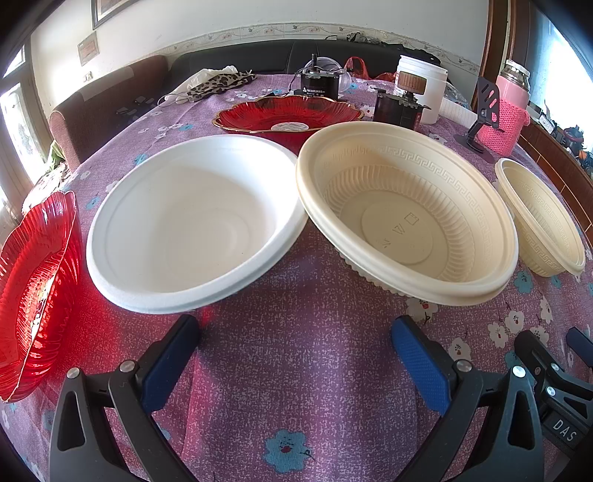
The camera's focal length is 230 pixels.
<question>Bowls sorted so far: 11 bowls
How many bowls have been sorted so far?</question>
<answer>11 bowls</answer>
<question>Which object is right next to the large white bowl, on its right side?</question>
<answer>A large cream-coloured plastic bowl is next to the white bowl.</answer>
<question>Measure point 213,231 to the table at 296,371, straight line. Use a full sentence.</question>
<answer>The table at 296,371 lies at a distance from point 213,231 of about 10 centimeters.</answer>
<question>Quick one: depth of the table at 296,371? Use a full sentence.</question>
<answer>The table at 296,371 is at a depth of 10 centimeters.</answer>
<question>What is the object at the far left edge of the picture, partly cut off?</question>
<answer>It is a shiny red dish with a ridged surface.</answer>
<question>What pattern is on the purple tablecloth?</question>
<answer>Blue and white flowers</answer>
